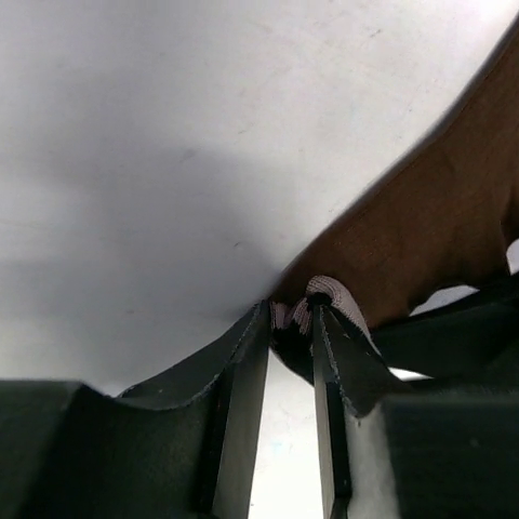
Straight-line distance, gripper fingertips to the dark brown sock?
Around 3.0 in.
